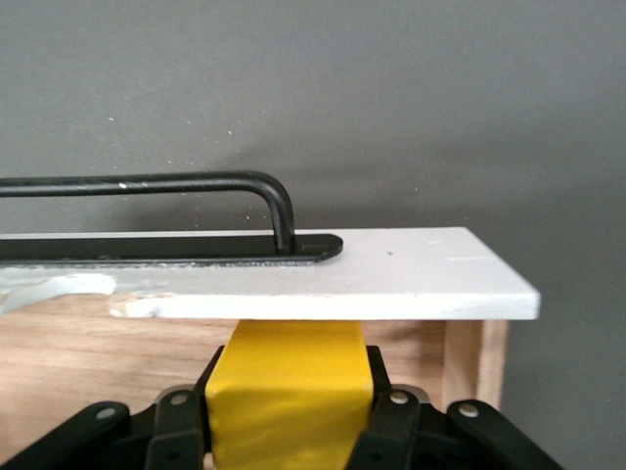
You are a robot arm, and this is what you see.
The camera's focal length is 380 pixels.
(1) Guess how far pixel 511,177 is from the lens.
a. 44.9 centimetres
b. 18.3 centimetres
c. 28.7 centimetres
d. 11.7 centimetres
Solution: c. 28.7 centimetres
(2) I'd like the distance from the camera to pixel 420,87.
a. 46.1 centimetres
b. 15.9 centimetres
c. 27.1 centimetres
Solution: c. 27.1 centimetres
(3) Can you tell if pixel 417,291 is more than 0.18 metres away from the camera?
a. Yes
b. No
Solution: b. No
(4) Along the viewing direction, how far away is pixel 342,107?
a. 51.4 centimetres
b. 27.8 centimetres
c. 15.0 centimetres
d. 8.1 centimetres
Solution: b. 27.8 centimetres
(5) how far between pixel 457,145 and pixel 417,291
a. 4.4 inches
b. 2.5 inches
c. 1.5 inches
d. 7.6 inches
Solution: d. 7.6 inches
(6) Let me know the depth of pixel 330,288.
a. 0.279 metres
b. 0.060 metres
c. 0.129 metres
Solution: c. 0.129 metres
